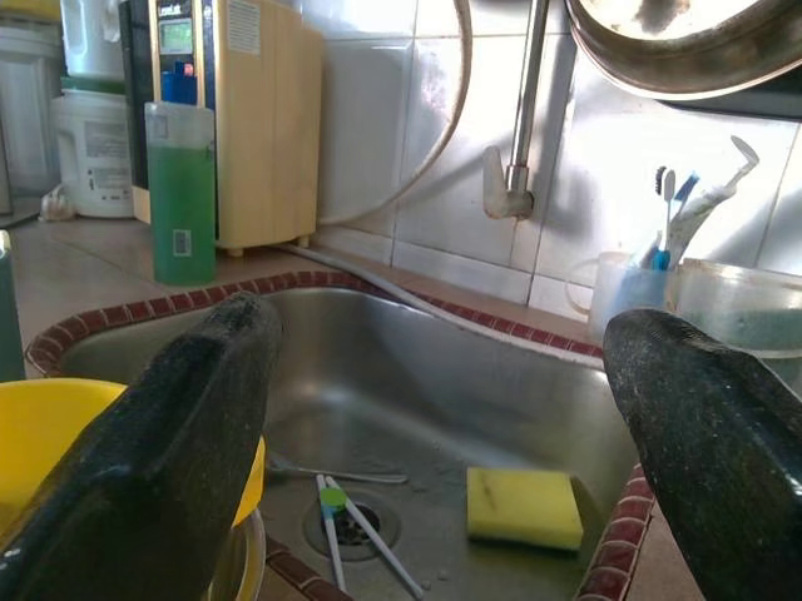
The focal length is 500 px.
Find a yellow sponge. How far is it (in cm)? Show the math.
Position in the image: (521, 506)
Endpoints: (468, 505), (577, 511)
Span in the image = √((577 - 468)² + (511 - 505)²) = 109 px
Real span ≈ 9.4 cm
Distance from the camera = focal length · real span / span in the image = 500 · 9.4 / 109 = 43.1 cm
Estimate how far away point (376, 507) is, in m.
0.463
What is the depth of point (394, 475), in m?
0.505
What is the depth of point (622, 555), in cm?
22.7
